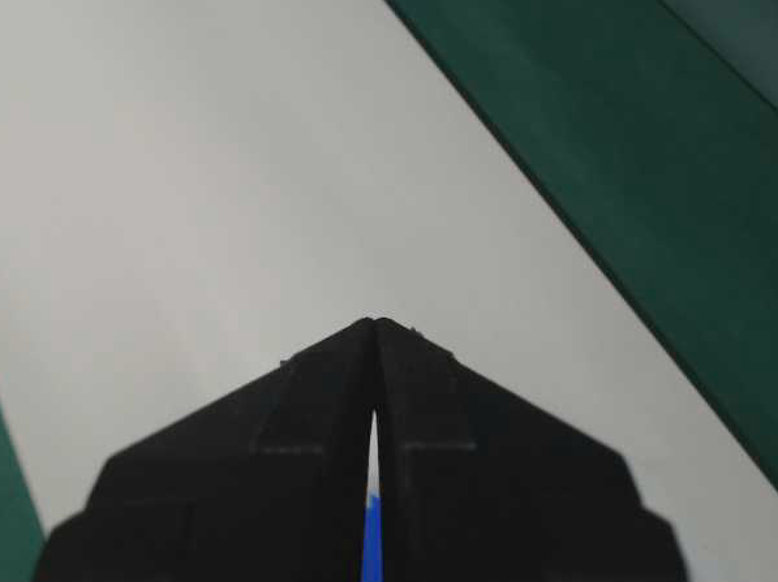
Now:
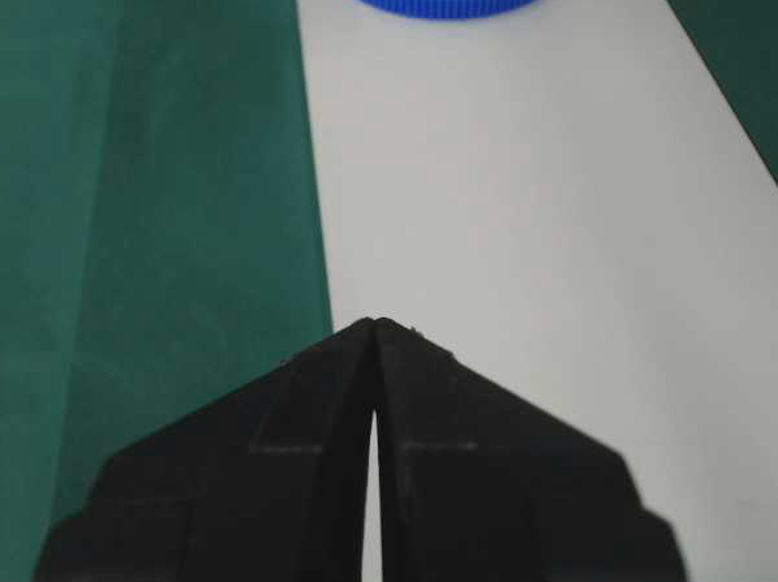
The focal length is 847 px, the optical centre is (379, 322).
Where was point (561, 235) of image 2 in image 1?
[196, 157]
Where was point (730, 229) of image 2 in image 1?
[358, 102]
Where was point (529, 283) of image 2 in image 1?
[176, 217]
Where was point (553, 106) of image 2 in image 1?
[158, 19]
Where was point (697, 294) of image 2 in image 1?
[341, 178]
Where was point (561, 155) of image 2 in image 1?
[178, 71]
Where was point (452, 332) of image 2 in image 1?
[110, 295]
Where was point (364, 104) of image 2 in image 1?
out of view
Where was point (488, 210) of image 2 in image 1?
[116, 152]
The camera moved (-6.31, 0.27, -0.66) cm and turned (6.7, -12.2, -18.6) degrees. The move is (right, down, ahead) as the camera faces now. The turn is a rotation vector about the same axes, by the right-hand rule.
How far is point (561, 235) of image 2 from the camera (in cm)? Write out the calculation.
Same point in image 1: (196, 157)
Lens distortion: small
With the camera's turn undone = (196, 157) rotated by (-6.7, 12.2, 18.6) degrees = (422, 239)
Shift in x = 422 − 561 = -139 px
Pixels from centre = 422 − 379 = 43 px
Depth = (focal length × move right − pixels from centre × move ahead) / shift = (847 × (-6.31) − 43 × (-0.66)) / (-139) = (-5344.57 − (-28.38)) / (-139) = -5316.19 / (-139) = 38.2 cm
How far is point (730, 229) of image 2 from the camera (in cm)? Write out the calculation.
Same point in image 1: (358, 102)
Lens distortion: small
With the camera's turn undone = (358, 102) rotated by (-6.7, 12.2, 18.6) degrees = (592, 234)
Shift in x = 592 − 730 = -138 px
Pixels from centre = 592 − 379 = 213 px
Depth = (focal length × move right − pixels from centre × move ahead) / shift = (847 × (-6.31) − 213 × (-0.66)) / (-138) = (-5344.57 − (-140.58)) / (-138) = -5203.99 / (-138) = 37.7 cm
